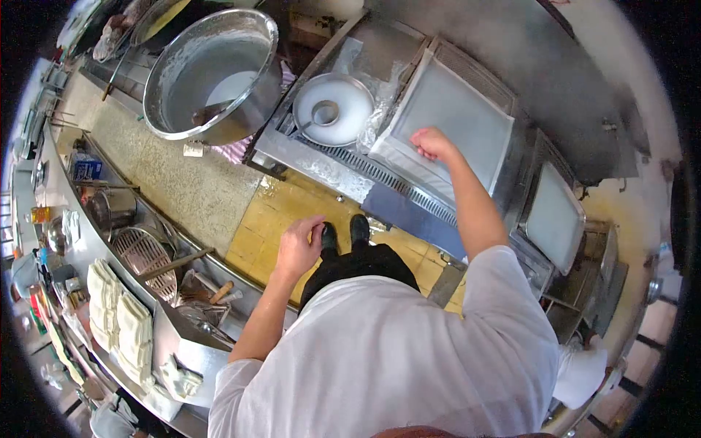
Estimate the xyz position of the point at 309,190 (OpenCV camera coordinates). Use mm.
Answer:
(-230, -173, 1386)

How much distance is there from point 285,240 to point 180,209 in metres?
1.451

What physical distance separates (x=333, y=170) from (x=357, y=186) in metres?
0.082

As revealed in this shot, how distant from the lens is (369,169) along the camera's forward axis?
2.283ft

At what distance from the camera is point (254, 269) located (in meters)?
1.413

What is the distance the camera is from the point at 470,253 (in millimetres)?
380

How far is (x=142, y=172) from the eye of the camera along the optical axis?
1296 millimetres

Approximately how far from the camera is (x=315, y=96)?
60.7cm

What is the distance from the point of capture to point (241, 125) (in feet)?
1.705

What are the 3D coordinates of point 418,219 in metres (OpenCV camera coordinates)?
(0.219, 0.004, 0.661)

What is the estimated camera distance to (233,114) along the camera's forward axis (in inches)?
18.81

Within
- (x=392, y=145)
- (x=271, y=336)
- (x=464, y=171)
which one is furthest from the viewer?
(x=392, y=145)

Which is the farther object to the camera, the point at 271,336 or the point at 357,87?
the point at 357,87

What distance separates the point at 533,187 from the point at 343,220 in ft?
3.577

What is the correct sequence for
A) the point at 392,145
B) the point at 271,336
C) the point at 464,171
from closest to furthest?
the point at 271,336
the point at 464,171
the point at 392,145

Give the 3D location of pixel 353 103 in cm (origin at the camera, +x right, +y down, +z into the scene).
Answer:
(2.2, -35.0, 62.2)

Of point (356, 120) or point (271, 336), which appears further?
point (356, 120)

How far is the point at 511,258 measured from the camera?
285 millimetres

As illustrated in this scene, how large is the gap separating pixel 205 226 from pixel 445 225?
4.897ft

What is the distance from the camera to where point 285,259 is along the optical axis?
16.93 inches

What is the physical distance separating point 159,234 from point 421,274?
171.7 centimetres

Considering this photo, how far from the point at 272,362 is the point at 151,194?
1.907m
